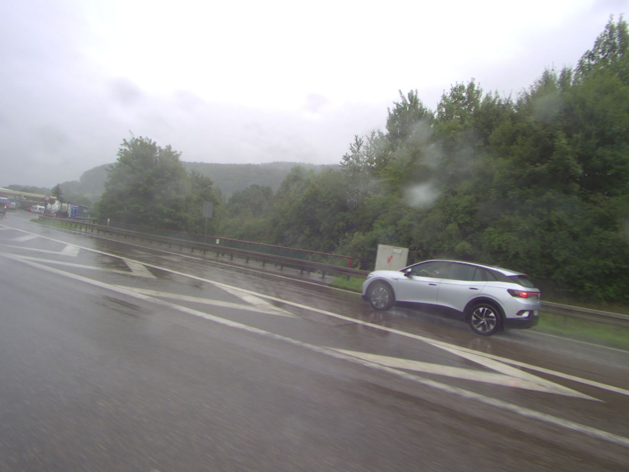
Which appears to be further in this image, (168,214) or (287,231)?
(287,231)

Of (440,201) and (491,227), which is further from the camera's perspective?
(440,201)

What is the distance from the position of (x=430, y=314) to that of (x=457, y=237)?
9479mm

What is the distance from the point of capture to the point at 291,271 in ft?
62.9

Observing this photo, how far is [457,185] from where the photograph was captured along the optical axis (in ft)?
76.5

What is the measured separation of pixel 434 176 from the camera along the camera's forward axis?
25.7 metres

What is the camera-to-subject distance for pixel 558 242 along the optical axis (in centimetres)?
1477

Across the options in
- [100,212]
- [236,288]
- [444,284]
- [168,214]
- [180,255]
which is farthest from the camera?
[100,212]

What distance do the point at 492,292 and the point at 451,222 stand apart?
462 inches

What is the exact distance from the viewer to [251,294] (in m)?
10.6

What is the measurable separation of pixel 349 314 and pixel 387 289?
153cm

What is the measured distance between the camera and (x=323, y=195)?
61394mm

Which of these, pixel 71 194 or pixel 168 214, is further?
pixel 71 194

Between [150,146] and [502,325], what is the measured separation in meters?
35.7

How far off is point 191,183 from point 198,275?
3627 cm

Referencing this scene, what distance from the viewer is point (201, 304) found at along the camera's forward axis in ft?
26.6

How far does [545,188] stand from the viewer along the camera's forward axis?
16.1 metres

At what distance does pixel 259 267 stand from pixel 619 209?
50.2ft

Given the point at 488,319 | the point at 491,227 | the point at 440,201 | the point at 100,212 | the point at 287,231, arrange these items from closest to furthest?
the point at 488,319 → the point at 491,227 → the point at 440,201 → the point at 100,212 → the point at 287,231

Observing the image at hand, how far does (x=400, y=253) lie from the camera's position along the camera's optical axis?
55.9ft

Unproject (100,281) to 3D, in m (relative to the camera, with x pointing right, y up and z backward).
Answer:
(-5.08, -1.05, -9.43)

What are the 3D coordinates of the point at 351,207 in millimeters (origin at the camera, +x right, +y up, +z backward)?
(5889, 4392, -61595)

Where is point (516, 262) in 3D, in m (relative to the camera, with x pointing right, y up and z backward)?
(8.20, -1.06, -15.39)
